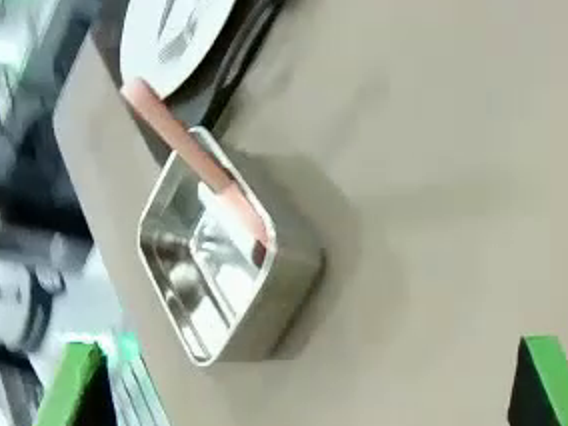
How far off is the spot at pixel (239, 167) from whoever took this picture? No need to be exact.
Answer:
The depth is 55 centimeters.
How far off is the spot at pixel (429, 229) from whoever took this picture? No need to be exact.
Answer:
The depth is 44 centimeters.
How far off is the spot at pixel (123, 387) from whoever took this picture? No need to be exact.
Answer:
The depth is 102 centimeters.
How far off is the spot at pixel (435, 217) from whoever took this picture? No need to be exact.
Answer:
The depth is 44 centimeters.
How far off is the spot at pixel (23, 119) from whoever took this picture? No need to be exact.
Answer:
The depth is 201 centimeters.
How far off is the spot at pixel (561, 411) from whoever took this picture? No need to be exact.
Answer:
The depth is 11 centimeters.
